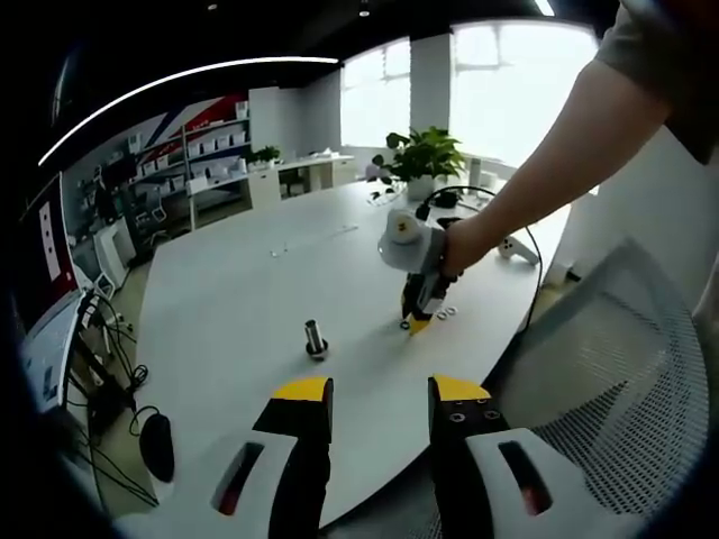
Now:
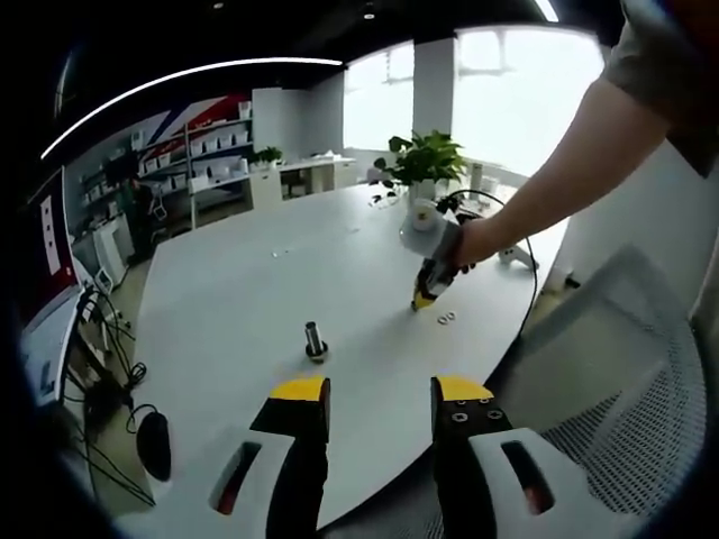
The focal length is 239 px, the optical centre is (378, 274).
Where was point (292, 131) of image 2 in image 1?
[290, 130]
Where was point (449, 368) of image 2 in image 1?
[448, 367]
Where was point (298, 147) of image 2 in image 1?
[296, 146]
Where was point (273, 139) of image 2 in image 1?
[271, 139]
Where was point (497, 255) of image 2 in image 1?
[495, 250]
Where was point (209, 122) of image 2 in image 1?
[206, 123]
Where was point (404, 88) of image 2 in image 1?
[401, 84]
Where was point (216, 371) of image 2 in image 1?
[217, 371]
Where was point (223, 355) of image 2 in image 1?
[223, 355]
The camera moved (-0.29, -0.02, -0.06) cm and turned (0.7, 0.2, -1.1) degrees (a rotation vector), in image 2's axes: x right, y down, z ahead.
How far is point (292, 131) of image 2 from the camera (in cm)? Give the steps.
Same point in image 1: (290, 130)
Lens distortion: too large to triangulate
Estimated depth ≈ 506.3 cm
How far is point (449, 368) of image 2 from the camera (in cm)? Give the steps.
Same point in image 1: (448, 367)
Lens distortion: too large to triangulate
Estimated depth ≈ 32.5 cm
